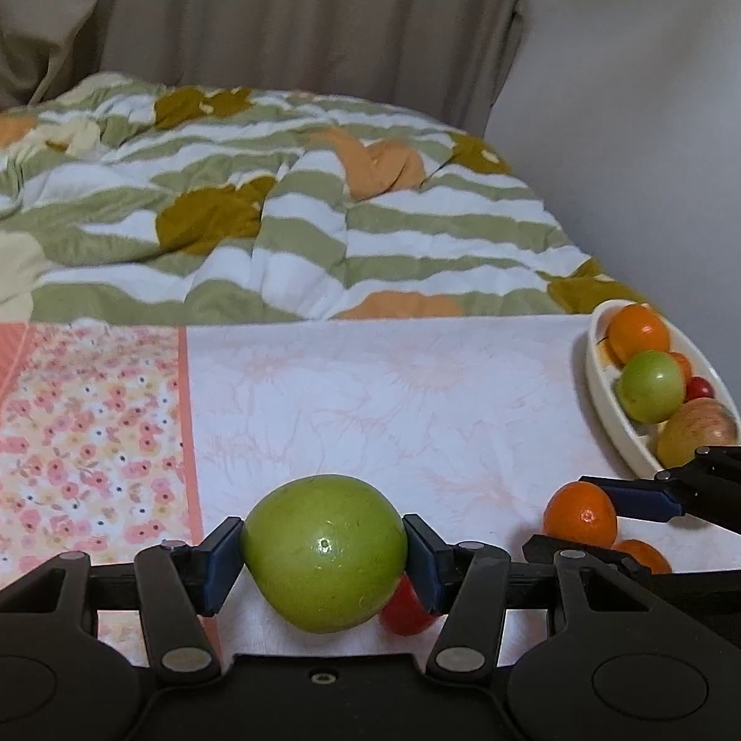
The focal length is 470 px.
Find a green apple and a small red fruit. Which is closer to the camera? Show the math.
Green apple: pixel (325, 542), depth ≈ 12.1 cm
Small red fruit: pixel (405, 618), depth ≈ 18.5 cm
Depths: 12.1 < 18.5
Closer to the camera: green apple
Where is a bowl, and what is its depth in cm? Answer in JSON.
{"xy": [633, 438], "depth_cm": 24.7}
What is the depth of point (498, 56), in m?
0.926
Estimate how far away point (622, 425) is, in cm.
25.4
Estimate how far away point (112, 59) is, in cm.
81.1
